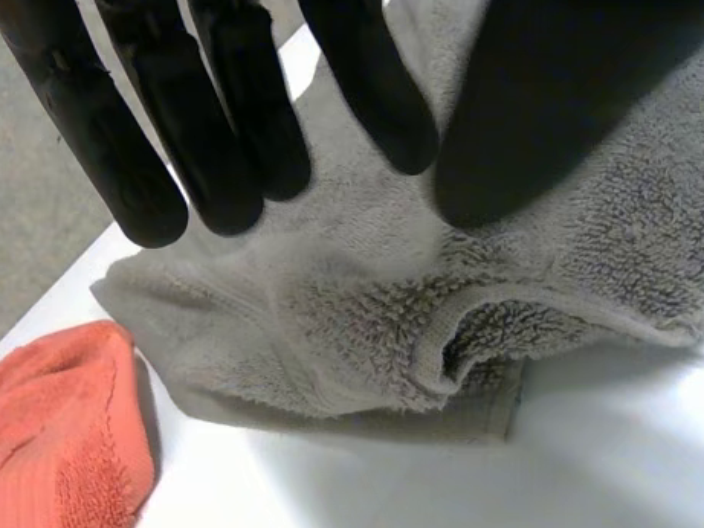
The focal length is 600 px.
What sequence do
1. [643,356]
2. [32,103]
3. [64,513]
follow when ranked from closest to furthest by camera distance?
[643,356] < [64,513] < [32,103]

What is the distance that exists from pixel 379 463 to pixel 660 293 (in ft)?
0.326

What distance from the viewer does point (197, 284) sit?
329mm

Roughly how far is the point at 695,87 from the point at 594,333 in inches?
4.55

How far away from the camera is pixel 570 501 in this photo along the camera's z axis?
0.158 meters

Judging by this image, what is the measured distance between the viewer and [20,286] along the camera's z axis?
2.043ft

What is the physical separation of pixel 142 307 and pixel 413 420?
25.1 centimetres

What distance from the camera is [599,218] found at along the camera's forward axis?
19.6 centimetres

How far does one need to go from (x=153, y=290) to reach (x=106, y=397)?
104mm

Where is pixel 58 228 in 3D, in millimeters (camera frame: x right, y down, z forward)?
(-320, -39, 630)

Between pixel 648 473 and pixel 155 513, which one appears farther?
pixel 155 513

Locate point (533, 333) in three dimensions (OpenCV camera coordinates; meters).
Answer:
(0.050, 0.019, 0.169)

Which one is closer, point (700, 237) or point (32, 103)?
point (700, 237)

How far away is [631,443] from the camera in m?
0.159

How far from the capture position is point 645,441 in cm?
15.7

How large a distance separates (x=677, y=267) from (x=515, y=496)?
79 mm

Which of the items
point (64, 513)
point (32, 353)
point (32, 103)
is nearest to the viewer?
point (64, 513)

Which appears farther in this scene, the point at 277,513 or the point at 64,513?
the point at 64,513

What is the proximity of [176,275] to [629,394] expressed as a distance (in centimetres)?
26.1

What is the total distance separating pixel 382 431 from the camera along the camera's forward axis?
20.8 cm

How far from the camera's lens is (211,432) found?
265 mm

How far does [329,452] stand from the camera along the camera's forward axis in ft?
0.708

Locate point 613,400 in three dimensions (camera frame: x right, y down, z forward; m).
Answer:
(0.071, 0.037, 0.169)
